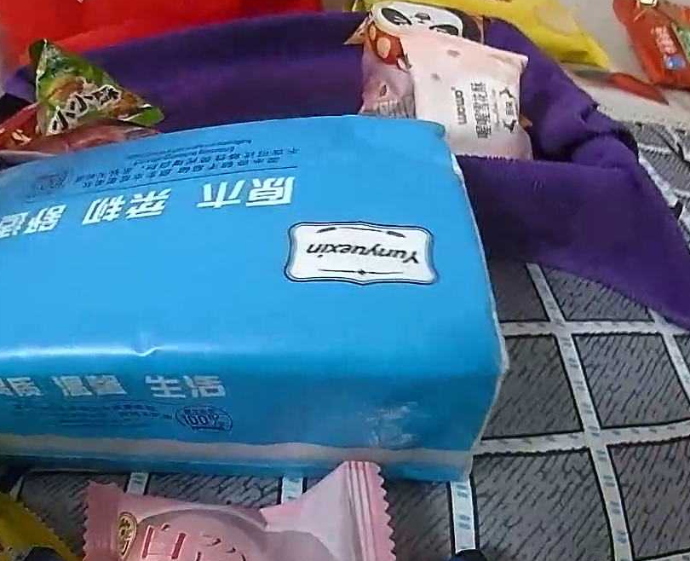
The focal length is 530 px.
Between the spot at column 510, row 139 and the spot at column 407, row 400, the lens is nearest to the spot at column 407, row 400.
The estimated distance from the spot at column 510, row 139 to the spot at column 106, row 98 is 20.9 centimeters.
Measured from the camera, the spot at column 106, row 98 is 26.2 centimeters away.
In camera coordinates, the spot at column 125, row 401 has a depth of 9.5 centimeters.
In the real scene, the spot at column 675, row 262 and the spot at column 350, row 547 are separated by 14.7 centimeters, point to point.
